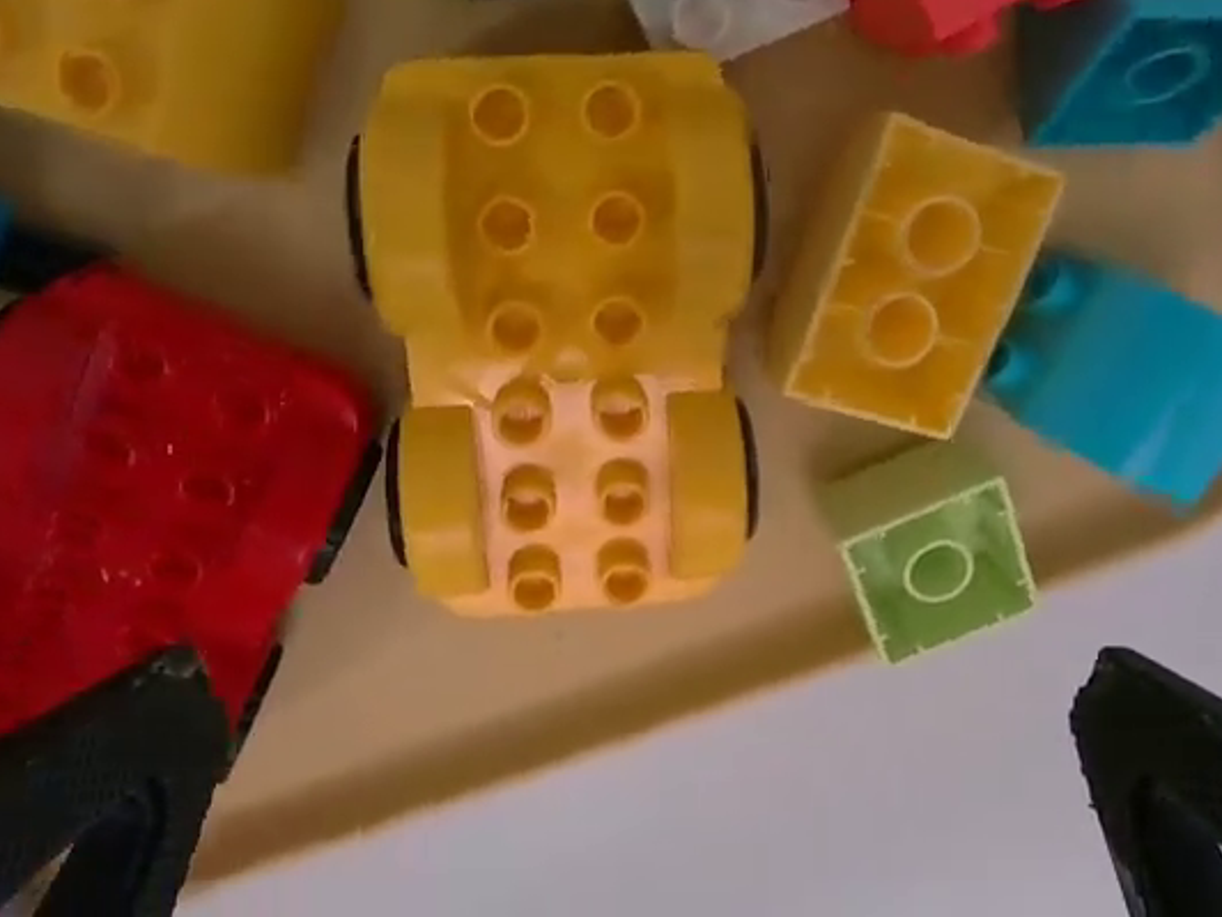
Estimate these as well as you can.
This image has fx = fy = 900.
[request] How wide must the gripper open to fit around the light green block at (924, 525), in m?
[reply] 0.031
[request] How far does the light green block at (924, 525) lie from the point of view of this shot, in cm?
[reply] 16.6
